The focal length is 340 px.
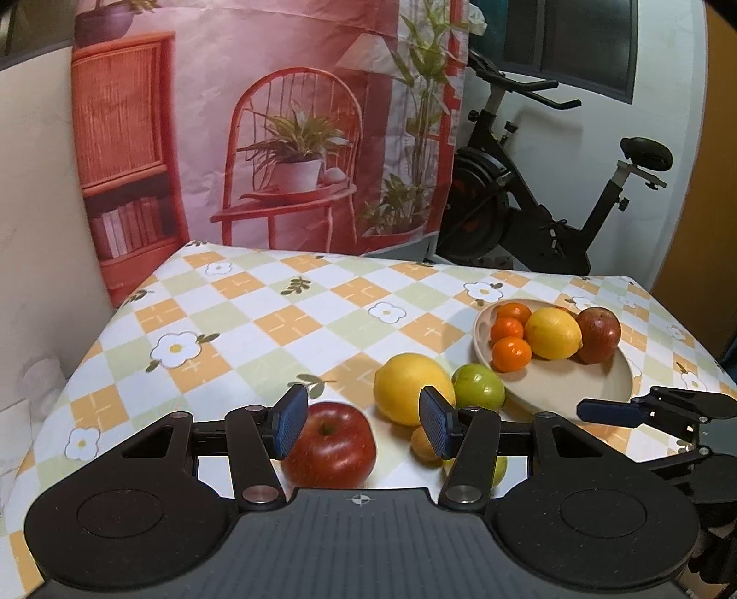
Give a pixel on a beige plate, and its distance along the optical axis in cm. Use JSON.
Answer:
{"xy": [571, 391], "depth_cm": 30.0}

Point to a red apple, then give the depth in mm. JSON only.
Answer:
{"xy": [598, 328], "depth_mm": 308}

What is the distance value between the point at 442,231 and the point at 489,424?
1499 mm

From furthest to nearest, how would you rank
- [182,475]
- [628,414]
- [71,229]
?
[71,229]
[628,414]
[182,475]

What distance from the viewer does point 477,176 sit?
1273mm

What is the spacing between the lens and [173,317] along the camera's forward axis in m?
0.36

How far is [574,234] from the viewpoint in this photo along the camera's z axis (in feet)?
3.59

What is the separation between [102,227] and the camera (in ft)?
1.75

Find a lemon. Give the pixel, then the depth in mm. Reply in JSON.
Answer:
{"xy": [552, 332], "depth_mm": 310}

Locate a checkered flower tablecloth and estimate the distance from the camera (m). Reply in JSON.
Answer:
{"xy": [258, 322], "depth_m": 0.364}

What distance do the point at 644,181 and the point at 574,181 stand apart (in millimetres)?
337

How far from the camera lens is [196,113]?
56.5 cm

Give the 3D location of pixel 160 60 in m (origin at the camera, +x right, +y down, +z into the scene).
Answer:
(-0.388, -0.482, 0.443)

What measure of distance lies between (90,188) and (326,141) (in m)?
0.60

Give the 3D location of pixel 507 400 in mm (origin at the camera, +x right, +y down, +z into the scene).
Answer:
(135, 83, 294)

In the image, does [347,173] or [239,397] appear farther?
[347,173]

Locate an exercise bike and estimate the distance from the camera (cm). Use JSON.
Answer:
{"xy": [543, 212], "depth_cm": 101.6}

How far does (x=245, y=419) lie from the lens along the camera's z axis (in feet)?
0.32

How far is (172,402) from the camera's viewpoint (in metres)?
0.26

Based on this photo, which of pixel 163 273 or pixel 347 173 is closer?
pixel 163 273

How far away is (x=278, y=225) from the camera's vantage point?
867 millimetres

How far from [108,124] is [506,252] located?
146.1 cm
